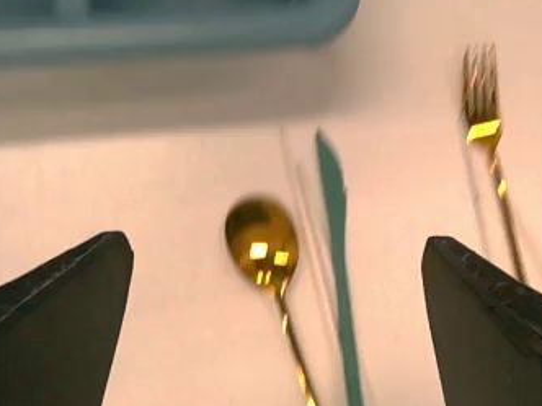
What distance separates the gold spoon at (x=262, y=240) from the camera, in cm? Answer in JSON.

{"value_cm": 35.8}

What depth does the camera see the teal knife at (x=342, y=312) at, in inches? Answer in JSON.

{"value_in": 14.4}

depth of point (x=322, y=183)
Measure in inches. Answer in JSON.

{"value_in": 14.6}

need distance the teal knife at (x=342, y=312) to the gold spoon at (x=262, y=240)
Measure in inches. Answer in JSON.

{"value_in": 2.4}

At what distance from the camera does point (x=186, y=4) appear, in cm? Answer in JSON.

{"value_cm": 35.5}

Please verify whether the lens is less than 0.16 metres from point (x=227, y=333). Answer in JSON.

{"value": false}

